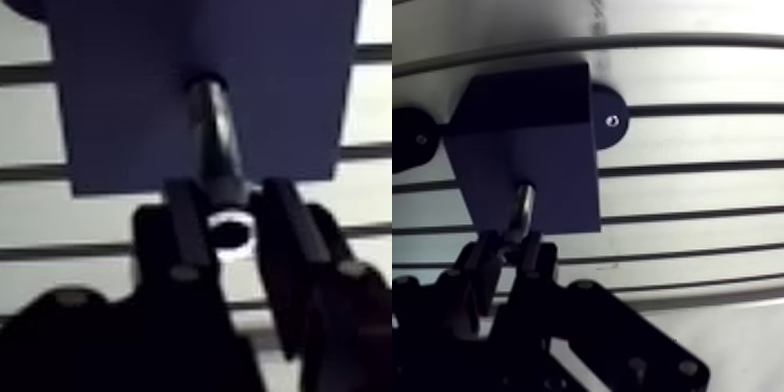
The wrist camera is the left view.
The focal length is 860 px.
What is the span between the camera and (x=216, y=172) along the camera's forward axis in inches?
7.27

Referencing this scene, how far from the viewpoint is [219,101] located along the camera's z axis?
200 millimetres

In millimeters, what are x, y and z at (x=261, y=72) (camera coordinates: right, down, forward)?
(16, -30, 209)

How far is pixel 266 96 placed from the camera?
21.5cm

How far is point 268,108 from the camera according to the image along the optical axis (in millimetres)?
218

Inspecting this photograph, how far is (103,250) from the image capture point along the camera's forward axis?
0.371 metres

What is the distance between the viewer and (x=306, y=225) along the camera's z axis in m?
0.158

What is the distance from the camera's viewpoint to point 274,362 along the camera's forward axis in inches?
17.24

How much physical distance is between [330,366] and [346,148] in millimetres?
216

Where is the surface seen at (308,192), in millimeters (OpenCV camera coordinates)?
(46, -1, 351)

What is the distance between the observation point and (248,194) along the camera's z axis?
0.592 ft

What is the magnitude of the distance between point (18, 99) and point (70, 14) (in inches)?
4.50

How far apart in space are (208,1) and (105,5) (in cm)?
2.3

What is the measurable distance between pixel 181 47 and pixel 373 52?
12.3 cm

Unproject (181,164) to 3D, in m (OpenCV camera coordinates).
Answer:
(-0.004, -0.009, 0.229)

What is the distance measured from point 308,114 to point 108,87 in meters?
0.053

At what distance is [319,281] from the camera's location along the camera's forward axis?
14.1 cm
